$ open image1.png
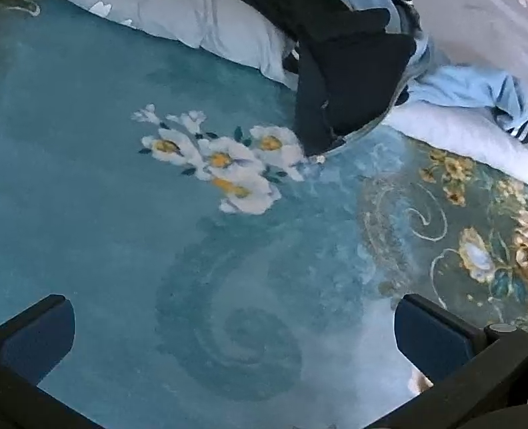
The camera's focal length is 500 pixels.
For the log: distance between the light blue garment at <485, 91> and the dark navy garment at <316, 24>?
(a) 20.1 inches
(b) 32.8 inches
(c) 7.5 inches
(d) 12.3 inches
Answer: d
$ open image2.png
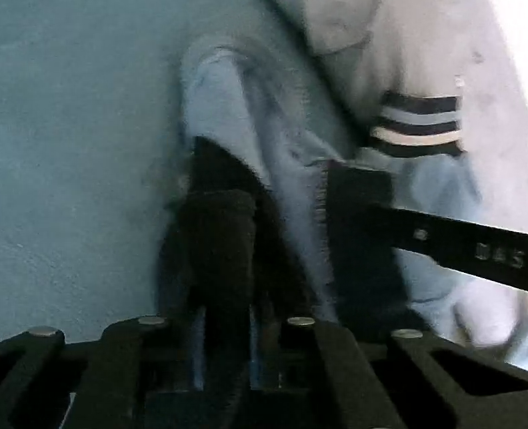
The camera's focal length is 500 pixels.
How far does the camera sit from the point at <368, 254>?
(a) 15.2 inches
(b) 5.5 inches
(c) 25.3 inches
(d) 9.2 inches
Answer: d
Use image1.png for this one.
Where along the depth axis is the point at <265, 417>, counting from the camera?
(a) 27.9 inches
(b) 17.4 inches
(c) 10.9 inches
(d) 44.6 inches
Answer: b
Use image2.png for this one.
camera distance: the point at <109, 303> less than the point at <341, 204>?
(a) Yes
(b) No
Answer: a
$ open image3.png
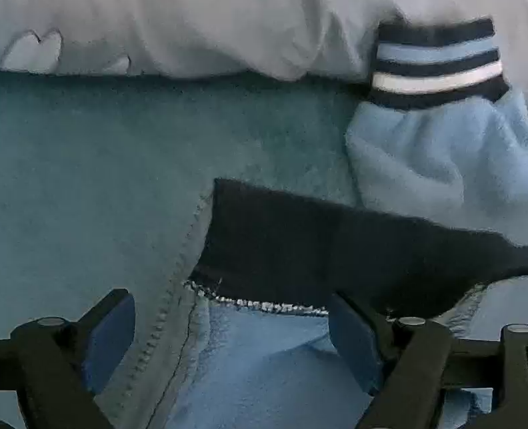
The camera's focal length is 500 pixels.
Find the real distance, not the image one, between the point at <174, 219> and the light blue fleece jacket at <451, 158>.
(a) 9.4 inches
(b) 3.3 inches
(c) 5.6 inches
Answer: c
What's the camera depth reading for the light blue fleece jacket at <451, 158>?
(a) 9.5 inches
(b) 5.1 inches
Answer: a
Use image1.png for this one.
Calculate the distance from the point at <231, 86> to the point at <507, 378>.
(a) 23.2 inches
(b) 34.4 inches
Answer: a
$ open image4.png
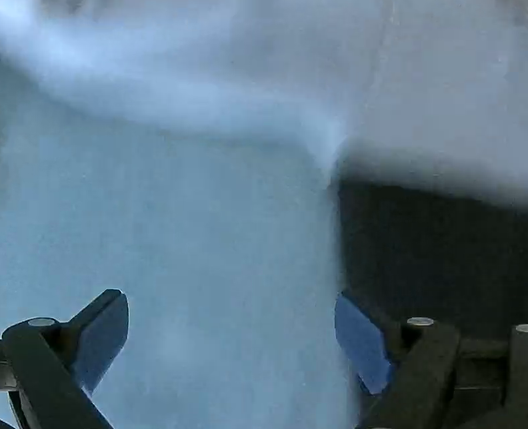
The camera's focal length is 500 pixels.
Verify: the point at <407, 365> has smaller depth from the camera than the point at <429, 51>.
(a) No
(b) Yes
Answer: b
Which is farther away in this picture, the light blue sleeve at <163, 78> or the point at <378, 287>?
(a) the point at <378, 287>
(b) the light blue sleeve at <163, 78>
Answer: b
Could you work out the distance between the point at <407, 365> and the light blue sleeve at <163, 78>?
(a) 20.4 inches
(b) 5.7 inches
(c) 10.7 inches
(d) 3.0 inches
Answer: c
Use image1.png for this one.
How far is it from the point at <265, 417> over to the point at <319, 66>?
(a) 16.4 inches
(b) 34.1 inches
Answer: a
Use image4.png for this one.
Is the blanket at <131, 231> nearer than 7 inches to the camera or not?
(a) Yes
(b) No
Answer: b
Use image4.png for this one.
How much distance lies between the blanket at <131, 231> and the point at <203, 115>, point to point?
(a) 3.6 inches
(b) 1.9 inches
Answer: a
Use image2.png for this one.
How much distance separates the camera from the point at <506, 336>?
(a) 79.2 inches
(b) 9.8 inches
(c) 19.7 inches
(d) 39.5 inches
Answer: c
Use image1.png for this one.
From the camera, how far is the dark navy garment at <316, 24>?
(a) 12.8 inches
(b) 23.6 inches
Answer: b
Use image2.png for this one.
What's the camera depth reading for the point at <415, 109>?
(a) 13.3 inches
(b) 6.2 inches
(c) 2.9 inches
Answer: a
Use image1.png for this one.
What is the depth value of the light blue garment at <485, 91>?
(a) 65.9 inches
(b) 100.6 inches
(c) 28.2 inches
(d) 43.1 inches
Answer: c
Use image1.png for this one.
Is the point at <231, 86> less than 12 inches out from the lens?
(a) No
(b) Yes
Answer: a
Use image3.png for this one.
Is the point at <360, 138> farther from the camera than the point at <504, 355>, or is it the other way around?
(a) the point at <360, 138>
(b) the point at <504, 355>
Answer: a
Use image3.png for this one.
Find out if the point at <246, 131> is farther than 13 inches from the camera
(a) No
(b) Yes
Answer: a
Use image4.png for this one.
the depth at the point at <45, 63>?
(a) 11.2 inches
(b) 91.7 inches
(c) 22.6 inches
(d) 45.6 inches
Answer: a
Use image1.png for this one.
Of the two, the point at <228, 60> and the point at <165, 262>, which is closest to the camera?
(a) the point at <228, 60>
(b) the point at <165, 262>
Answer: b
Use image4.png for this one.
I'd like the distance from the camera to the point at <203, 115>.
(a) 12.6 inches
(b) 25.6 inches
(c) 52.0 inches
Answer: a
